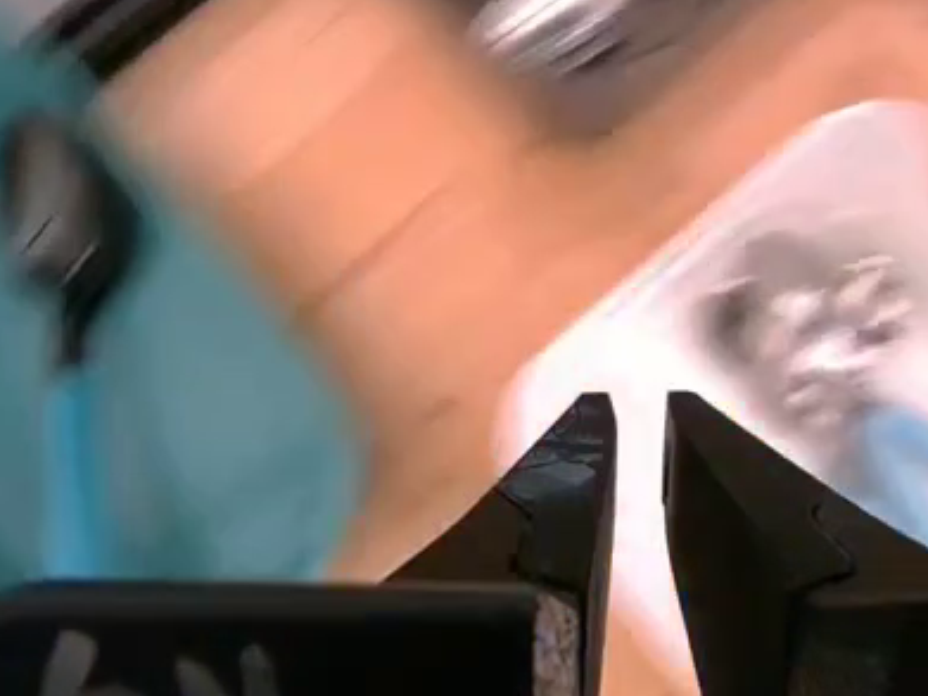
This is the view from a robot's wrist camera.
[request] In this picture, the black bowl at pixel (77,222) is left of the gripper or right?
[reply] left
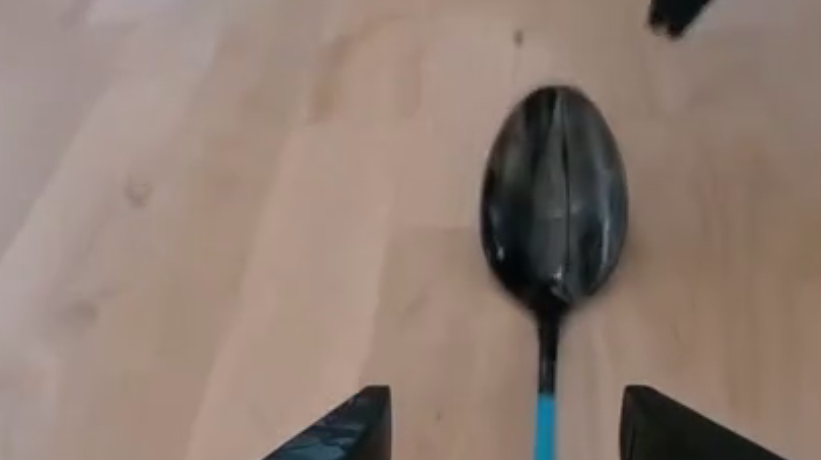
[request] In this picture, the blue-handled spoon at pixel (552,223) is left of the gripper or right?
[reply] right
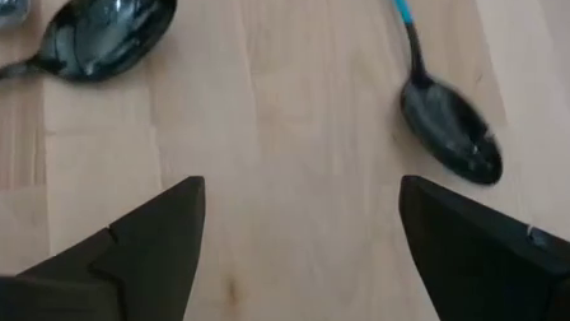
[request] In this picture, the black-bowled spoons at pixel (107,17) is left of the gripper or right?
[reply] left
